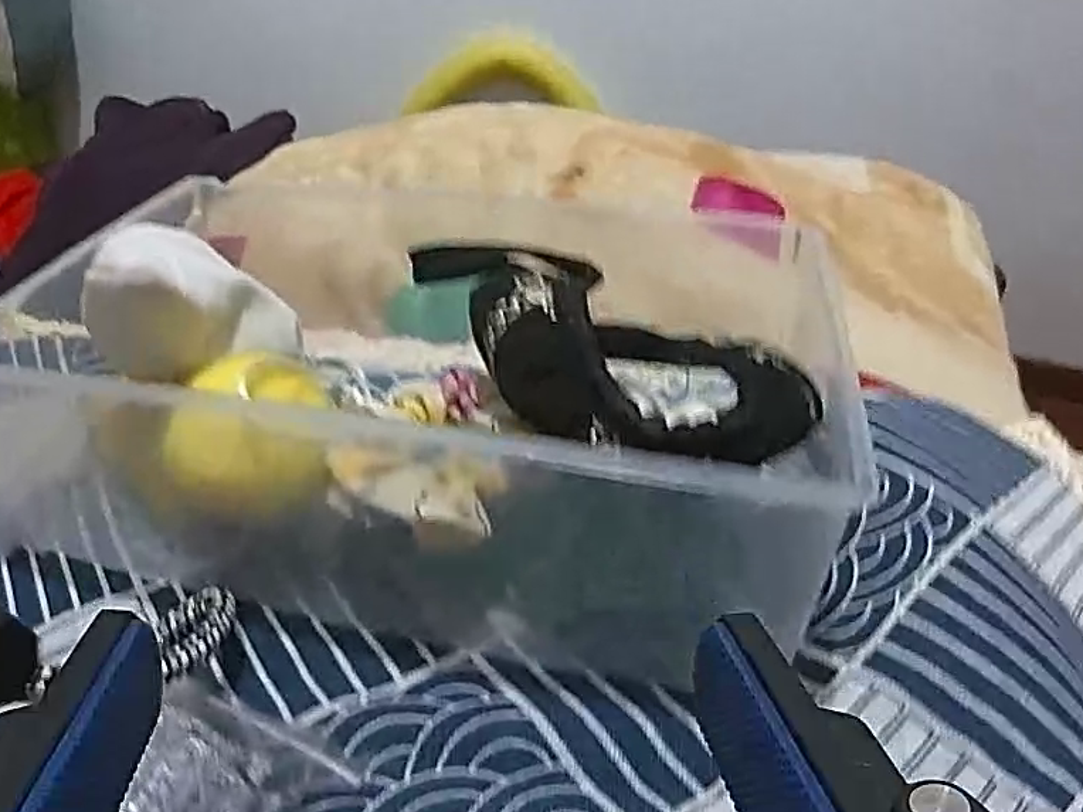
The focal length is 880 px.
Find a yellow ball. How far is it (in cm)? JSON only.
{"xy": [221, 458], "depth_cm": 21.3}
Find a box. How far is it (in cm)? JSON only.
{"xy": [615, 554], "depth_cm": 19.1}
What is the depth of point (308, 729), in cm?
20.9
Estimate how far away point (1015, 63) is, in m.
1.18
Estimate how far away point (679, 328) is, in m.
0.33
